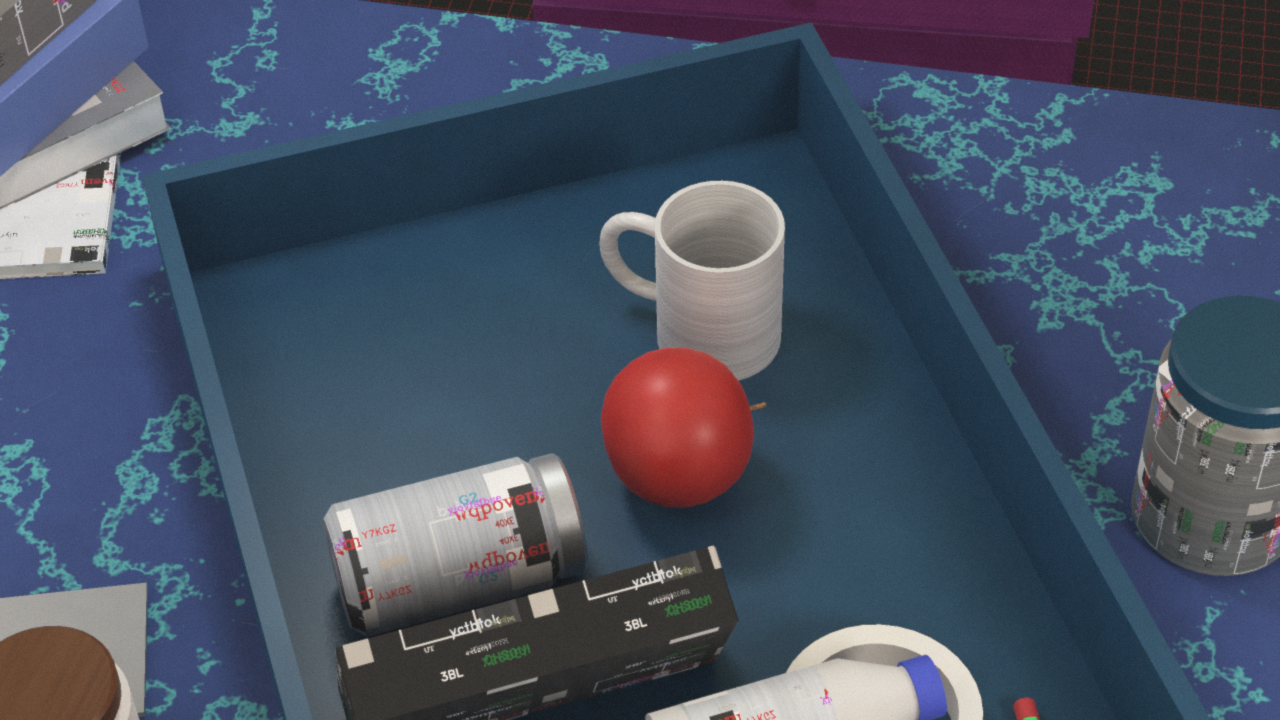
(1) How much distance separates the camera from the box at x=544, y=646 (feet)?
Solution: approximately 3.7 feet
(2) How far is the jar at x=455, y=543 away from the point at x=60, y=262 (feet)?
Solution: approximately 1.2 feet
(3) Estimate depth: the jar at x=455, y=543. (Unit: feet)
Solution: approximately 3.9 feet
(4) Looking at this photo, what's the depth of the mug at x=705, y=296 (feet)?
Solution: approximately 4.2 feet
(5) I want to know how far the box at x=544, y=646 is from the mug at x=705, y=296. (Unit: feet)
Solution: approximately 0.8 feet
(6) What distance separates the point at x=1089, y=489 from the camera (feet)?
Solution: approximately 4.2 feet
